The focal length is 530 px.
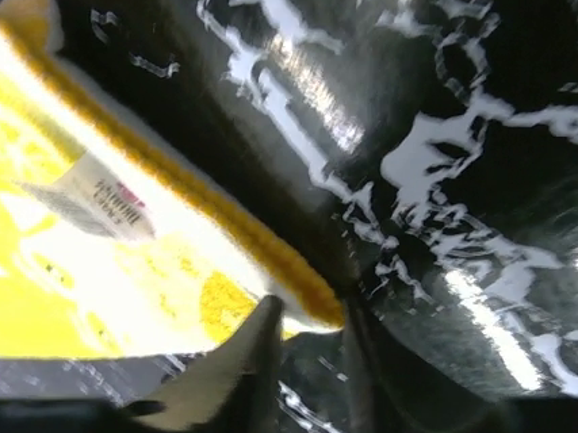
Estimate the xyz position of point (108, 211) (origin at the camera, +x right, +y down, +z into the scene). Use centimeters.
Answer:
(-4.9, -0.1, 14.7)

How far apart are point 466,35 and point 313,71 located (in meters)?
0.030

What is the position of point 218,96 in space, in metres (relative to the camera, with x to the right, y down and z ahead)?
(-0.015, -0.026, 0.119)

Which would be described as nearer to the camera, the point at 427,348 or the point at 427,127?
the point at 427,127

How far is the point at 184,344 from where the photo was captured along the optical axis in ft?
0.635

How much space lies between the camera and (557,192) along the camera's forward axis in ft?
0.309

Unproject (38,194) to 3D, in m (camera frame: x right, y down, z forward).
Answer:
(-0.073, -0.006, 0.159)

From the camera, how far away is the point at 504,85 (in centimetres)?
8.6

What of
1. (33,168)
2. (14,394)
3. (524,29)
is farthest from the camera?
(14,394)

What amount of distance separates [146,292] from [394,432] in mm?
125

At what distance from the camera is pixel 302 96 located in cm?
10.7

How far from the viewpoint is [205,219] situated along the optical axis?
127mm

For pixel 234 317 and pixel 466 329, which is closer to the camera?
pixel 466 329

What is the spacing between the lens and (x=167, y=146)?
0.423 ft

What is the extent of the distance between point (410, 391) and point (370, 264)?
0.184 feet

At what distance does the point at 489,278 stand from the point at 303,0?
0.232ft

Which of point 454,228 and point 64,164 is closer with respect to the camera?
point 454,228

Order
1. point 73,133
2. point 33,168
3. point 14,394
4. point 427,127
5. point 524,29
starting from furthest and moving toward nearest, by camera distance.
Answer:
point 14,394 > point 33,168 > point 73,133 > point 427,127 > point 524,29

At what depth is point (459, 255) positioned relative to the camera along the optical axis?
11.6cm

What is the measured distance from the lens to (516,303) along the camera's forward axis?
0.118 metres

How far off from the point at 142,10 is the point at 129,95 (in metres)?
0.026

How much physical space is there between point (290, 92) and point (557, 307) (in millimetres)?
74

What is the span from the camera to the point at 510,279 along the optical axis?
114 mm
